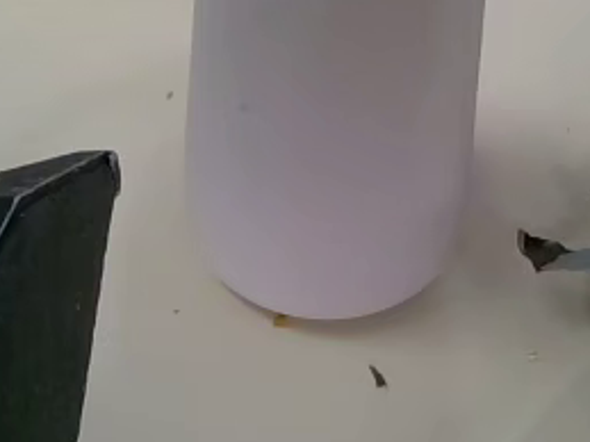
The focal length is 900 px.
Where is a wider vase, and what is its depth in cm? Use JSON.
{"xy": [336, 26], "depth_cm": 18.3}
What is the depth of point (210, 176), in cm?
22.3
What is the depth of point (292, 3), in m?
0.182
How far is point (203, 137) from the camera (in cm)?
22.2
